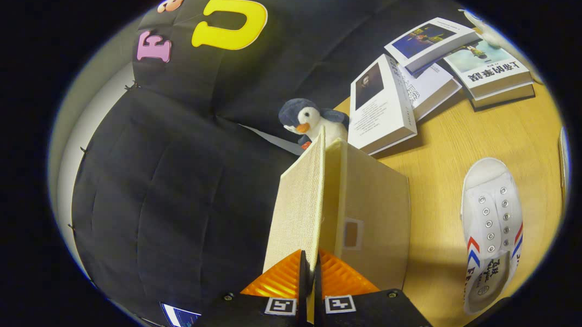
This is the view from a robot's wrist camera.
Who's closer to the camera, the plush penguin at pixel <309, 122> or the wooden table at pixel <445, 155>?
a. the plush penguin
b. the wooden table
=> b.
Estimate how far from the lens the storage box at pixel <375, 221> is.
a. 19 centimetres
b. 36 centimetres
c. 10 centimetres
=> a.
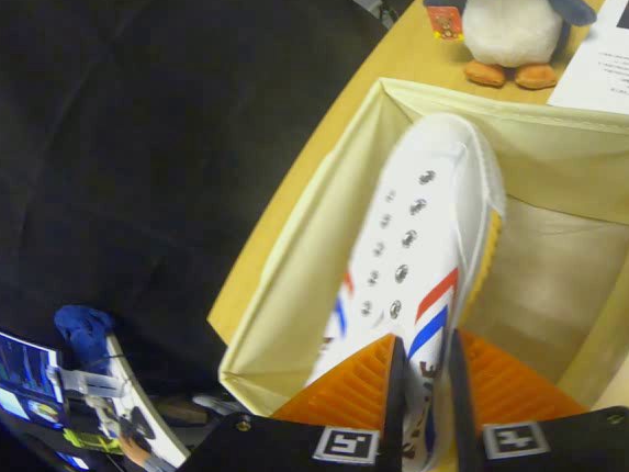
Who's closer to the camera, the spot at <128, 175> or the plush penguin at pixel <507, 1>?
a. the plush penguin at pixel <507, 1>
b. the spot at <128, 175>
=> a.
Estimate how far from the lens the spot at <439, 63> is.
a. 22 centimetres
b. 43 centimetres
=> b.
